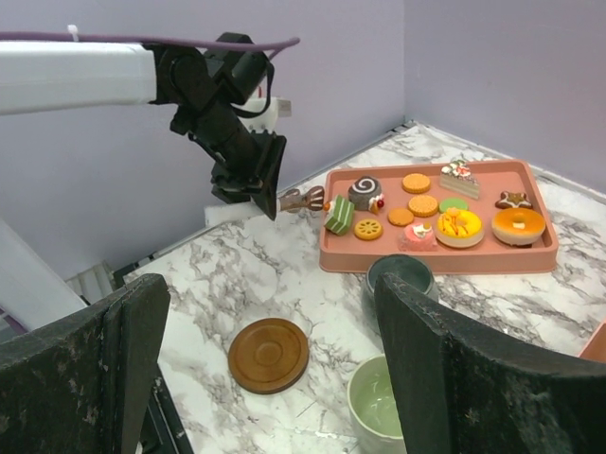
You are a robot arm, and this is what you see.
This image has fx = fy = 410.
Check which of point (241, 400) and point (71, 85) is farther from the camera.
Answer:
Point (241, 400).
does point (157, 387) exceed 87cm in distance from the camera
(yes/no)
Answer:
No.
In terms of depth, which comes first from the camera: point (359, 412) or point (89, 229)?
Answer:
Point (359, 412).
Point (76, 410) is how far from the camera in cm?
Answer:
8.2cm.
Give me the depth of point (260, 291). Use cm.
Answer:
64.0cm.
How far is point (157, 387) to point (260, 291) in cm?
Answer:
20.0cm.
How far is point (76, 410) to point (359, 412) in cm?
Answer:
40.5cm.
